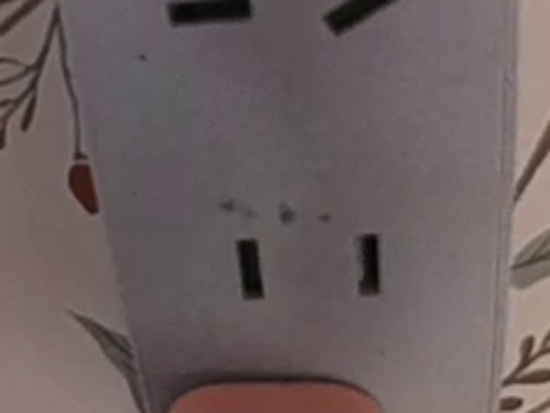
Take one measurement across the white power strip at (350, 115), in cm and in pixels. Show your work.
Physical size ~ 4.1 cm
Opposite edges: (89, 115), (509, 115)
Apparent size = 509 - 89 = 420 px
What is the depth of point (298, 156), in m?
0.083
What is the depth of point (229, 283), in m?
0.091
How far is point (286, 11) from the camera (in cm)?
7.6
